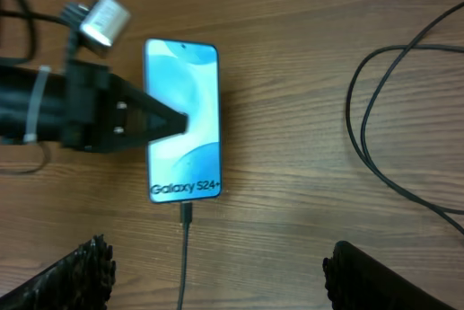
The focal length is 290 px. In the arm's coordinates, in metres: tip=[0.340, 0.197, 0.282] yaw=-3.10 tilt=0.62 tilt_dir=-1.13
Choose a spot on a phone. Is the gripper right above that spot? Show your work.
Phone: at (180, 62)
Going straight down, the gripper lands at: (287, 205)
Offset right in the picture ≈ -0.088 m
Offset up in the picture ≈ 0.142 m
Picture right, in the arm's axes = (cos(yaw), sin(yaw)) = (cos(-3.10), sin(-3.10)) = (-0.999, -0.042)
Picture up, in the arm's axes = (-sin(yaw), cos(yaw)) = (0.042, -0.999)
Move = offset right * picture right + offset up * picture up = -0.088 * (-0.999, -0.042) + 0.142 * (0.042, -0.999) = (0.094, -0.138) m
Target = tip + move = (0.340, 0.197) + (0.094, -0.138) = (0.434, 0.059) m
Length of the move = sqrt(0.094^2 + (-0.138)^2) = 0.167 m
Lined up (within 0.02 m)? 0.167 >= 0.02, so no
